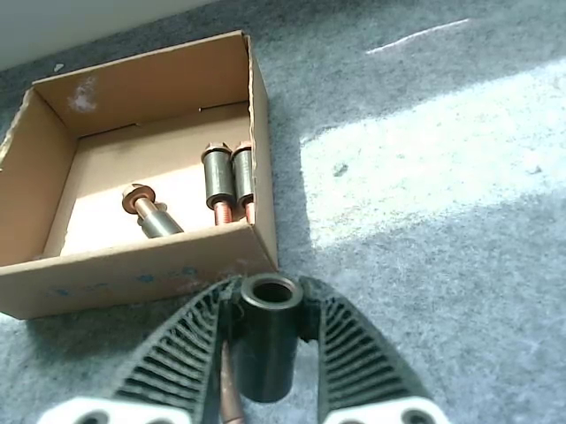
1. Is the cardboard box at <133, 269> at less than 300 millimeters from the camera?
yes
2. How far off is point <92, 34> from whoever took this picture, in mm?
Its depth is about 406 millimeters.
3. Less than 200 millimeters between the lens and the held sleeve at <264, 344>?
yes
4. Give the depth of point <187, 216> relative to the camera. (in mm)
That's 246 millimeters.
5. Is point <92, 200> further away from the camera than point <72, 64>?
no
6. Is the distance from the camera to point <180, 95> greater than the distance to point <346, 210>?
yes
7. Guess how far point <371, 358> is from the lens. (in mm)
Looks like 90 millimeters.
